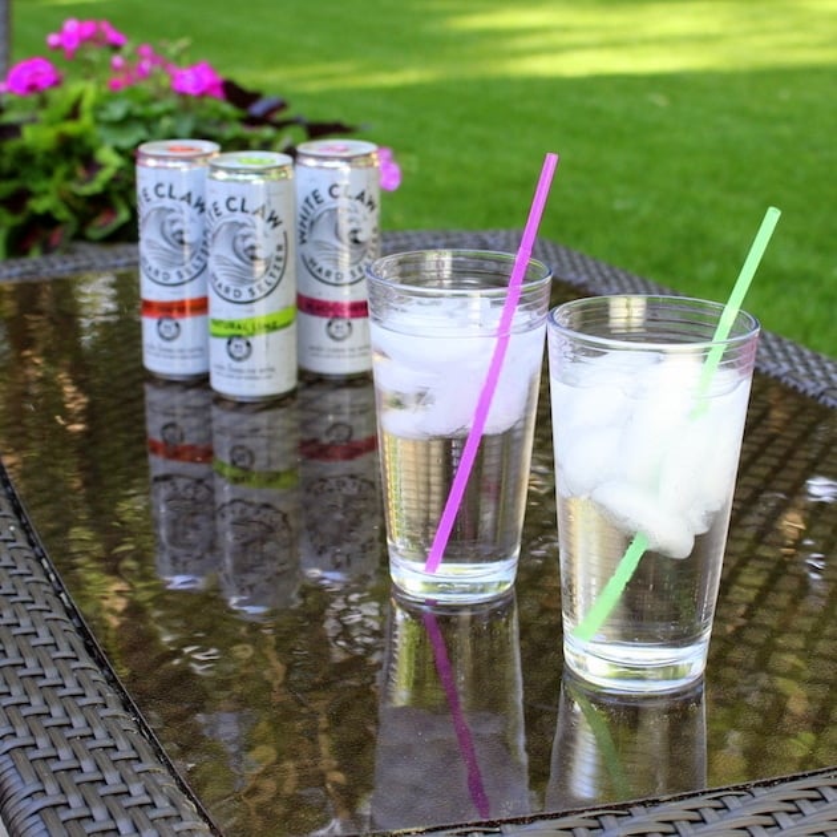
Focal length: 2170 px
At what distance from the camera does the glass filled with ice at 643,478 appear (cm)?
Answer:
~89.3 centimeters
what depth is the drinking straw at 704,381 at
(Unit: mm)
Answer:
~887 millimeters
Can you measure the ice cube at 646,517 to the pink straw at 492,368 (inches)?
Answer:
~4.8 inches
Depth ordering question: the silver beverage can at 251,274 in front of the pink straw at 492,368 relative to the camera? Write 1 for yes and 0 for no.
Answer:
0
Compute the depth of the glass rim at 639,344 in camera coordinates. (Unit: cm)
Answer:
~88.1 centimeters
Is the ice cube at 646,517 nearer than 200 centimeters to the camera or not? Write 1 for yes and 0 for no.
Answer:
1
